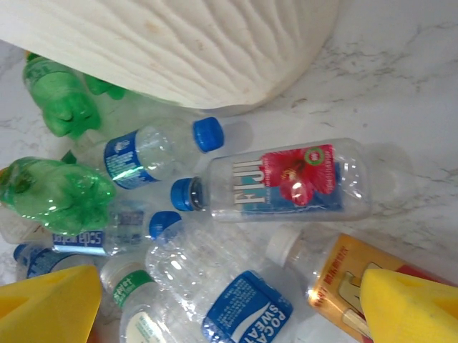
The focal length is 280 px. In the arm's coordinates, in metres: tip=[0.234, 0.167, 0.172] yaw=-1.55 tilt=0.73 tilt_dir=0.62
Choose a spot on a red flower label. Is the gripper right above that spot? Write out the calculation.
Red flower label: pixel (286, 182)
Spot straight below the gripper: (307, 247)
Gap right in the picture ≈ -0.010 m
Gap up in the picture ≈ 0.046 m
Picture right, in the arm's axes = (cos(yaw), sin(yaw)) = (cos(-1.55), sin(-1.55)) = (0.021, -1.000)
Picture up, in the arm's axes = (-sin(yaw), cos(yaw)) = (1.000, 0.021)
Move = gap right × picture right + gap up × picture up = -0.010 × (0.021, -1.000) + 0.046 × (1.000, 0.021) = (0.046, 0.011) m
Goal = tip + move = (0.234, 0.167) + (0.046, 0.011) = (0.280, 0.178) m
Distance to move = √(0.046² + 0.011²) = 0.047 m
Lined up (within 0.02 m)? 0.047 ≥ 0.02, so no
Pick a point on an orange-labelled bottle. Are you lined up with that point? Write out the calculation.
Orange-labelled bottle: pixel (336, 279)
Spot straight below the gripper: (307, 247)
Gap right in the picture ≈ 0.021 m
Gap up in the picture ≈ -0.016 m
Picture right, in the arm's axes = (cos(yaw), sin(yaw)) = (cos(-1.55), sin(-1.55)) = (0.021, -1.000)
Picture up, in the arm's axes = (-sin(yaw), cos(yaw)) = (1.000, 0.021)
Move = gap right × picture right + gap up × picture up = 0.021 × (0.021, -1.000) + (-0.016) × (1.000, 0.021) = (-0.016, -0.021) m
Goal = tip + move = (0.234, 0.167) + (-0.016, -0.021) = (0.218, 0.146) m
Distance to move = √((-0.016)² + (-0.021)²) = 0.026 m
Lined up (within 0.02 m)? 0.026 ≥ 0.02, so no
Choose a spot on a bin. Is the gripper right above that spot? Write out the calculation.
Bin: pixel (179, 42)
Spot straight below the gripper: (307, 247)
Gap right in the picture ≈ -0.044 m
Gap up in the picture ≈ 0.114 m
Picture right, in the arm's axes = (cos(yaw), sin(yaw)) = (cos(-1.55), sin(-1.55)) = (0.021, -1.000)
Picture up, in the arm's axes = (-sin(yaw), cos(yaw)) = (1.000, 0.021)
Move = gap right × picture right + gap up × picture up = -0.044 × (0.021, -1.000) + 0.114 × (1.000, 0.021) = (0.113, 0.046) m
Goal = tip + move = (0.234, 0.167) + (0.113, 0.046) = (0.347, 0.213) m
Distance to move = √(0.113² + 0.046²) = 0.122 m
Lined up (within 0.02 m)? 0.122 ≥ 0.02, so no
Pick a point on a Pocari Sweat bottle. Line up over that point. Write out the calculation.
Pocari Sweat bottle: pixel (215, 286)
Spot straight below the gripper: (307, 247)
Gap right in the picture ≈ -0.078 m
Gap up in the picture ≈ -0.035 m
Picture right, in the arm's axes = (cos(yaw), sin(yaw)) = (cos(-1.55), sin(-1.55)) = (0.021, -1.000)
Picture up, in the arm's axes = (-sin(yaw), cos(yaw)) = (1.000, 0.021)
Move = gap right × picture right + gap up × picture up = -0.078 × (0.021, -1.000) + (-0.035) × (1.000, 0.021) = (-0.037, 0.077) m
Goal = tip + move = (0.234, 0.167) + (-0.037, 0.077) = (0.197, 0.244) m
Distance to move = √((-0.037)² + 0.077²) = 0.085 m
Lined up before moving (within 0.02 m)? 0.085 ≥ 0.02, so no
